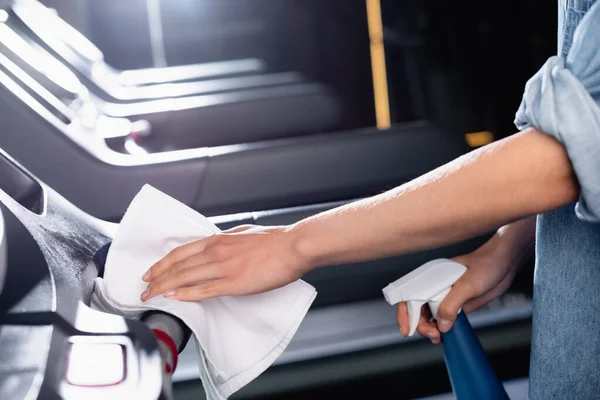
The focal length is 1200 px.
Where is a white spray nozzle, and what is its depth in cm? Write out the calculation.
Position in the image: (424, 288)
Endpoints: (391, 304), (461, 264)
Span in the image = √((461 - 391)² + (304 - 264)²) = 81 px
True span ≈ 9.6 cm
Depth = focal length × true span / span in the image = 1200 × 9.6 / 81 = 142.2 cm
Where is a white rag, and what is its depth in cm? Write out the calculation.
Position in the image: (211, 319)
Endpoints: (119, 229), (275, 359)
Span in the image = √((275 - 119)² + (359 - 229)²) = 203 px
True span ≈ 22.7 cm
Depth = focal length × true span / span in the image = 1200 × 22.7 / 203 = 134.2 cm
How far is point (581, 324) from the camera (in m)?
1.407
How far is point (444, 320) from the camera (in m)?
1.440
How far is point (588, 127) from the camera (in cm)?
120.5
